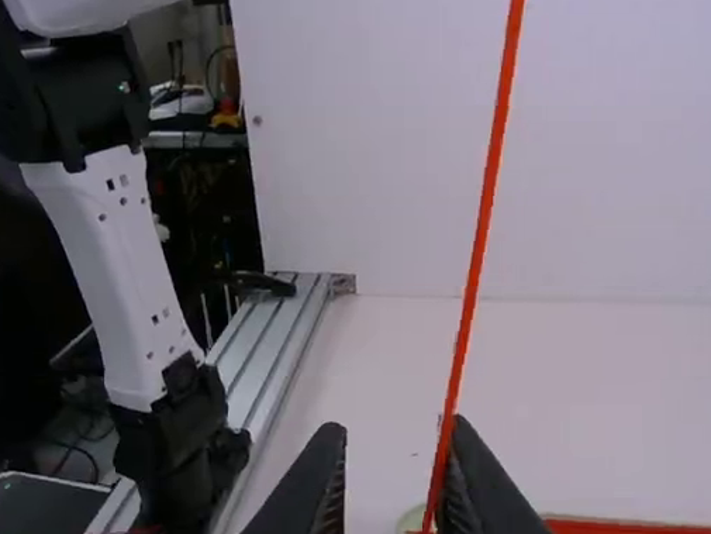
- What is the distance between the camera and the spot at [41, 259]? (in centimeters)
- 165.9cm
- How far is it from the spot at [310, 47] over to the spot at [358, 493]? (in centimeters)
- 59.0cm
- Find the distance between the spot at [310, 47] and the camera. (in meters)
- 0.784m
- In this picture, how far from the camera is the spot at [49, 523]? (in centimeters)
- 57.2cm
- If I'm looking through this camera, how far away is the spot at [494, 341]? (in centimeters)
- 80.6cm
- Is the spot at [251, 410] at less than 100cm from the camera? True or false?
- true
